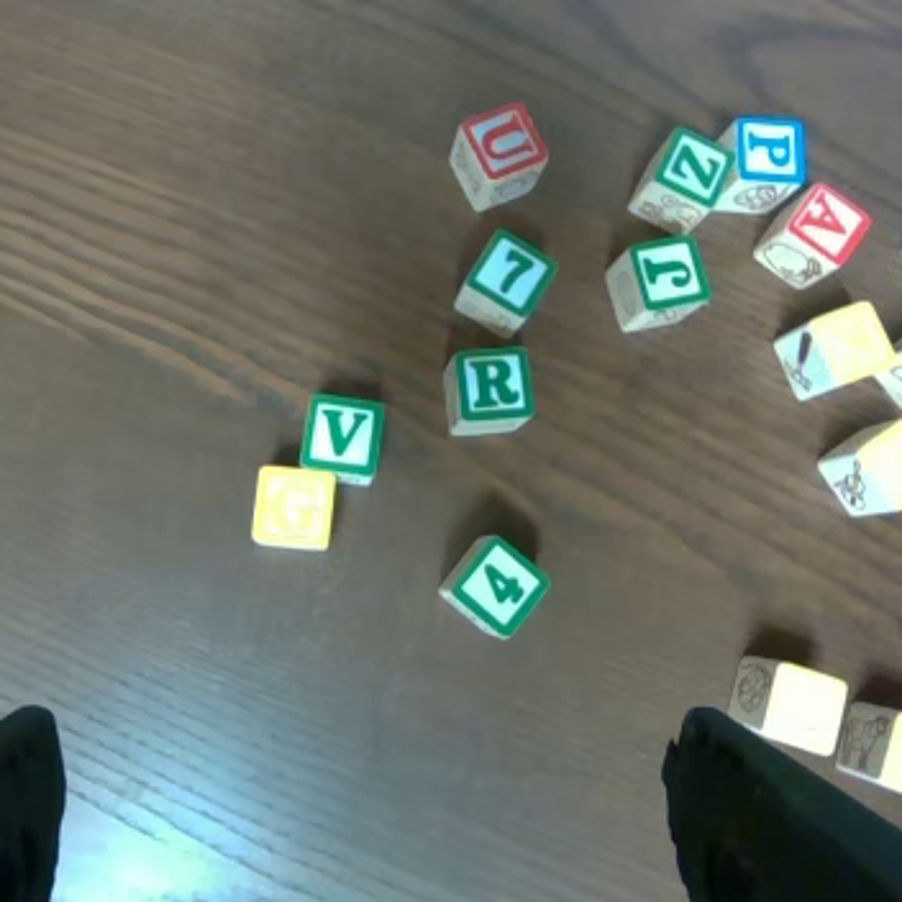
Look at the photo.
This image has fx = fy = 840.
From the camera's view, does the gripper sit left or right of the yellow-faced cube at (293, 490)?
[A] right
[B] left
A
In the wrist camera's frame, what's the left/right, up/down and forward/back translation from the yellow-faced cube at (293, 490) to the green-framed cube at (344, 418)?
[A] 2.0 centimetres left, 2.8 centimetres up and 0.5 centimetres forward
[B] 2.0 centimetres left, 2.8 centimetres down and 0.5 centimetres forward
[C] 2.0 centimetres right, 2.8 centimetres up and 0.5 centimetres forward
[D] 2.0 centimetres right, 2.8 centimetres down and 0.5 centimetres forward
C
